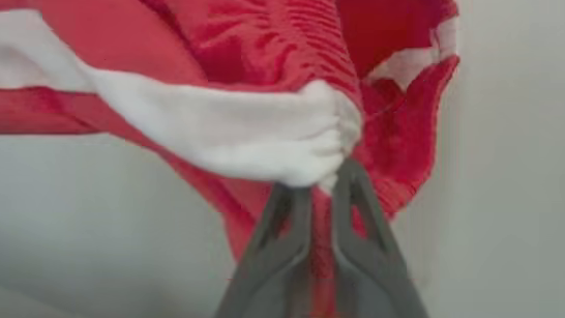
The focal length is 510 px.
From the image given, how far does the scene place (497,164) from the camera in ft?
0.997

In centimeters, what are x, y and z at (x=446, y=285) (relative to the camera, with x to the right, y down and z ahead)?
(12.3, 9.4, 37.7)

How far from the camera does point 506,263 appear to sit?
34.0 cm

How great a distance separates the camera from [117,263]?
0.563 metres

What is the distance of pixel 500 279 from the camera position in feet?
1.145

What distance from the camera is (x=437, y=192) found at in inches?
13.32

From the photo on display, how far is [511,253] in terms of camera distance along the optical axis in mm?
333

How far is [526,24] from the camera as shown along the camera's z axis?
0.253 m

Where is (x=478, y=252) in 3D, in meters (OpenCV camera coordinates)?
(0.136, 0.065, 0.346)

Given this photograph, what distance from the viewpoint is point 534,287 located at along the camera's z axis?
338mm

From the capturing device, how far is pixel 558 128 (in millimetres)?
274
